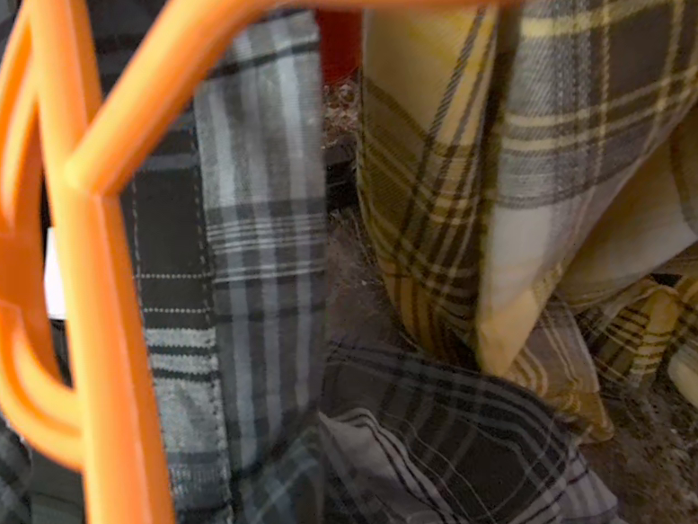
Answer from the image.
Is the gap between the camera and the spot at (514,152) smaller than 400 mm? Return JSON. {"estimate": true}
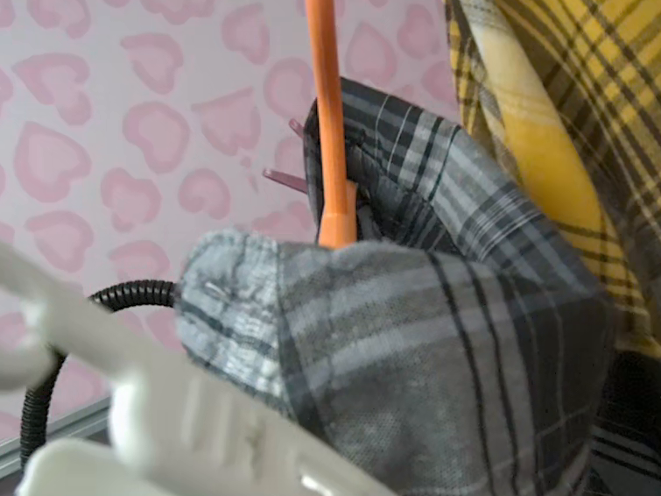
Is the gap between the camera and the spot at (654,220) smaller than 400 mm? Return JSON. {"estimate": true}
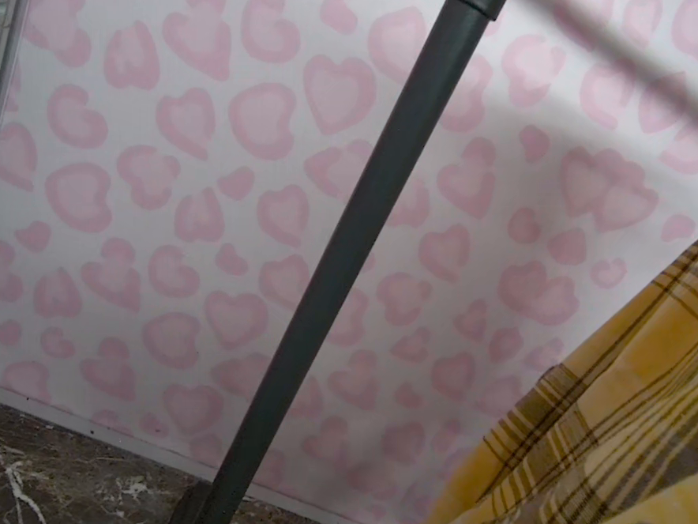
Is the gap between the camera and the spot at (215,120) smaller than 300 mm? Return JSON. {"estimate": false}
